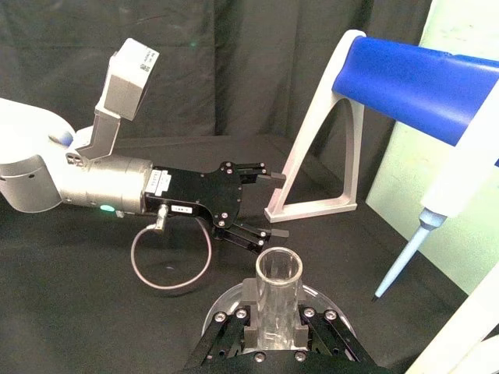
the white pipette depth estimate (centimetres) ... 21.6
